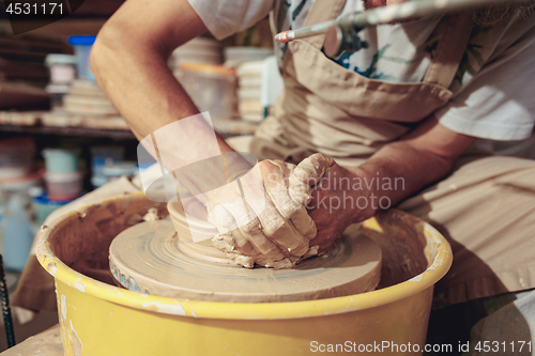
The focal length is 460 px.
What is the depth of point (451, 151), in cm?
83.5
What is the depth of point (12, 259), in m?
1.521
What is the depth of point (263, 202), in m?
0.531
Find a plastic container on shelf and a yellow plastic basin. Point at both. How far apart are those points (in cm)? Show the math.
Plastic container on shelf: at (211, 88), depth ≈ 154.6 cm
Yellow plastic basin: at (235, 322), depth ≈ 47.4 cm
Gap in the image plane ≈ 47.7 cm
Depth gap = 154.6 - 47.4 = 107.2 cm
Straight-line distance = sqrt(gap in the image plane^2 + depth gap^2) = sqrt(47.7^2 + 107.2^2) = 117.3 cm
